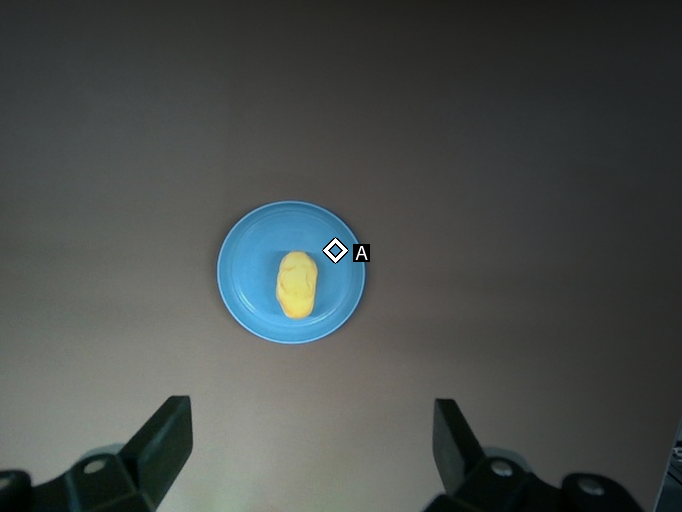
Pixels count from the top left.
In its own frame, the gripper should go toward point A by 0.4 centimetres to the right and 2.1 centimetres up.
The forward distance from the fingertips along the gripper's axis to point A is 41.1 centimetres.
